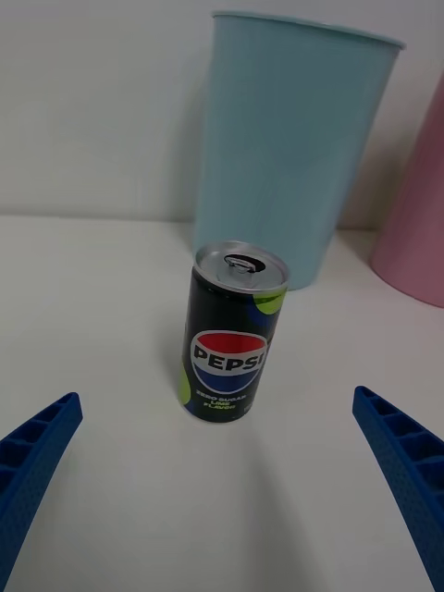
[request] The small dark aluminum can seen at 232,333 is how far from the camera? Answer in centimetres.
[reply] approximately 18.9 centimetres
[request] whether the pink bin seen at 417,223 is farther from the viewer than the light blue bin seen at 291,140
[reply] yes
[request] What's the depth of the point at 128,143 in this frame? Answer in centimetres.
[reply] approximately 42.4 centimetres
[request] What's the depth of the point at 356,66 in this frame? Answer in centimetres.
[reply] approximately 26.6 centimetres
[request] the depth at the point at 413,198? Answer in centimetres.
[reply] approximately 39.2 centimetres
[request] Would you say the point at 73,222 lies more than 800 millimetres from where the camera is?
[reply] no
